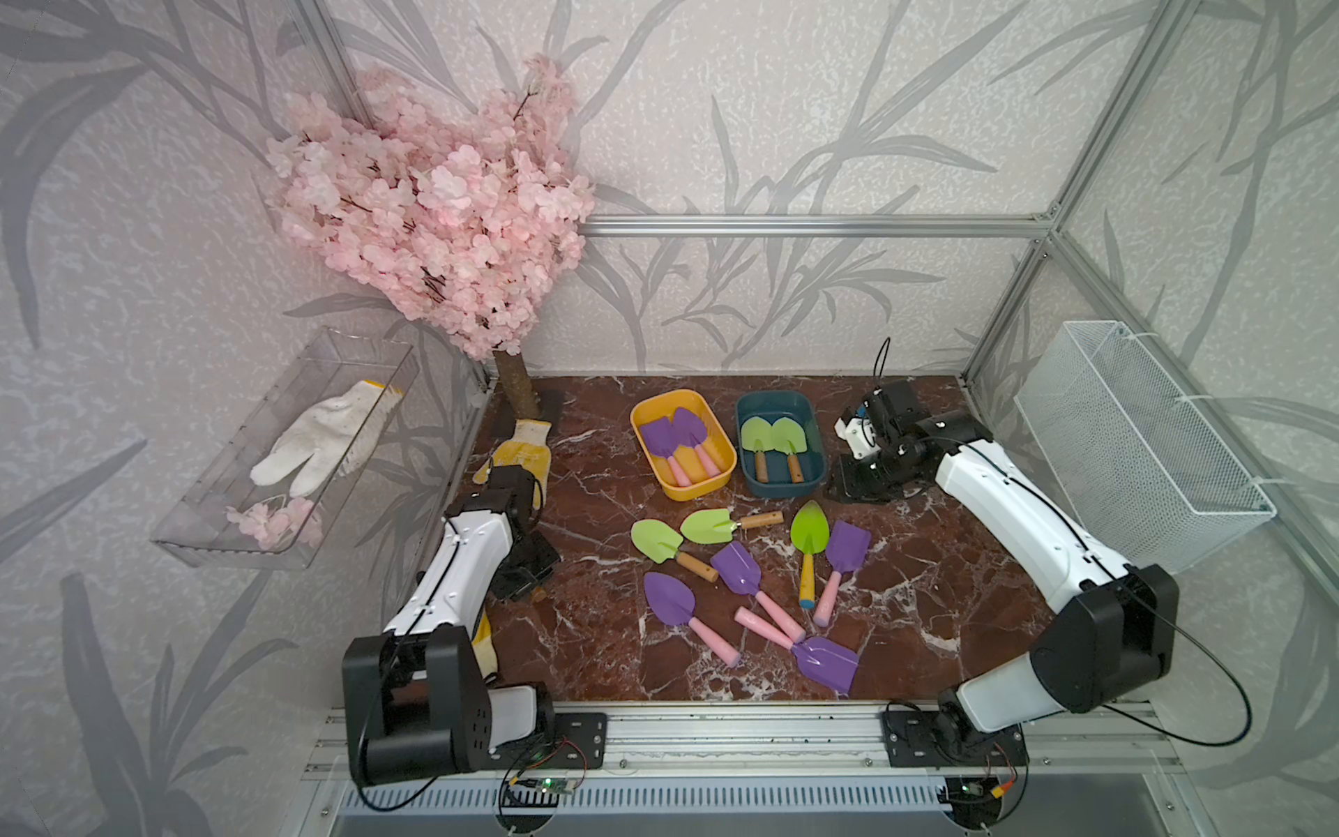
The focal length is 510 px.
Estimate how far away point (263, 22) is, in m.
0.66
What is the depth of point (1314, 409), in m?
0.57
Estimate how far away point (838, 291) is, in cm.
111.2
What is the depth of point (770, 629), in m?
0.84
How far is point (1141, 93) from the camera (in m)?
0.78
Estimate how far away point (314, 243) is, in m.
0.70
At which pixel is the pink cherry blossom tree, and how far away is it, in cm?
(471, 213), 68.6 cm
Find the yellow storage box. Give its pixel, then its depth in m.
(681, 445), 1.091 m
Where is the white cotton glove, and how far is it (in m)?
(340, 433), 0.708 m
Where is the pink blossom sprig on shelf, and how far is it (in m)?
(273, 523), 0.603 m
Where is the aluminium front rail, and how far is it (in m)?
(648, 745), 0.760 m
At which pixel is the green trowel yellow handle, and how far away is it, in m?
(809, 529), 0.971 m
